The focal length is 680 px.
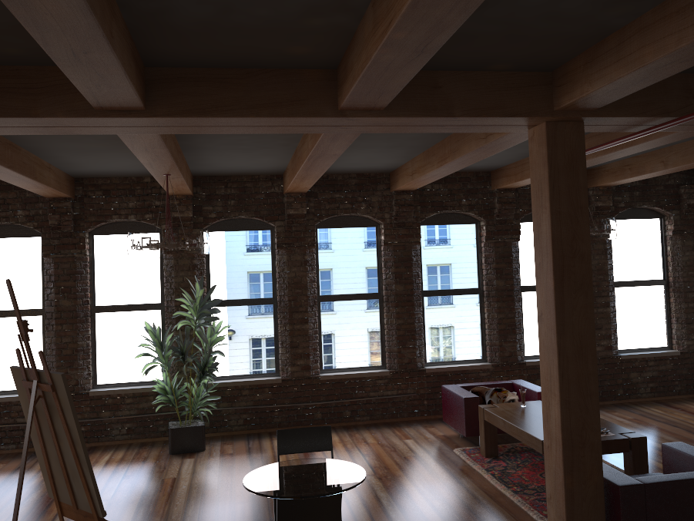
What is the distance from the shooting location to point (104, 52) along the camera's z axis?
3.01 meters

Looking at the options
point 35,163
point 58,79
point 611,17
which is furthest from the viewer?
point 35,163

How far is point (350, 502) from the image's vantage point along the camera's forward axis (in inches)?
247

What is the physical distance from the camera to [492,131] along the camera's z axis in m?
4.97

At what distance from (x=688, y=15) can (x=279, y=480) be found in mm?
3249

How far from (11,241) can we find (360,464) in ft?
17.1

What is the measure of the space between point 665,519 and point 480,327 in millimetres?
5181

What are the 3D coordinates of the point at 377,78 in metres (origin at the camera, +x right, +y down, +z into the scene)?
(0.16, -0.96, 3.58)

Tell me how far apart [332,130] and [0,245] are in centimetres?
594

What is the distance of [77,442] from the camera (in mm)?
4240

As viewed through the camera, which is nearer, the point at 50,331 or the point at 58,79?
the point at 58,79

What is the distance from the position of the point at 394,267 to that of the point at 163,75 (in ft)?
18.6

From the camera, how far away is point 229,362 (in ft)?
30.1

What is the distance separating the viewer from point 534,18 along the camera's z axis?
138 inches

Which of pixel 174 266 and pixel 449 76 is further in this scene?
pixel 174 266

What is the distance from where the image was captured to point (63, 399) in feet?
13.8

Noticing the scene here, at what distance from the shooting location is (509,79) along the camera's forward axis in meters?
4.50

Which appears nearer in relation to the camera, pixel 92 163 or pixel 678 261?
pixel 92 163

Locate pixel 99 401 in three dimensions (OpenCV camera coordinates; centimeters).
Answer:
(-312, 177, 874)

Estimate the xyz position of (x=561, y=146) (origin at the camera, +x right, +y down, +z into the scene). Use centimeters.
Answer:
(148, -79, 468)

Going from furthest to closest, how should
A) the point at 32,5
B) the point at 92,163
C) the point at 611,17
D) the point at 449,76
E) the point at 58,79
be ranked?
the point at 92,163, the point at 449,76, the point at 58,79, the point at 611,17, the point at 32,5

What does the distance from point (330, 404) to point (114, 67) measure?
6.68 meters

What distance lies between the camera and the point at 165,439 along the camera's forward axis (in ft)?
29.0
